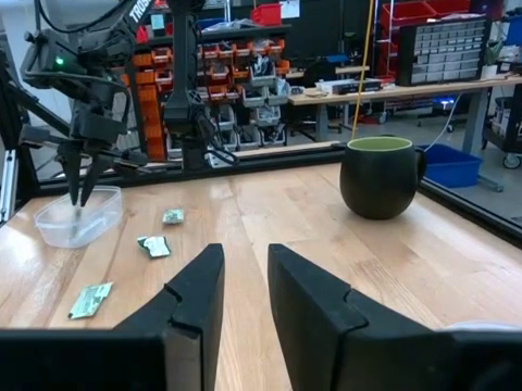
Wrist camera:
the dark green cup L/R of the fingertips ... right
jaw tips to the dark green cup forward along the gripper's axis ... 353mm
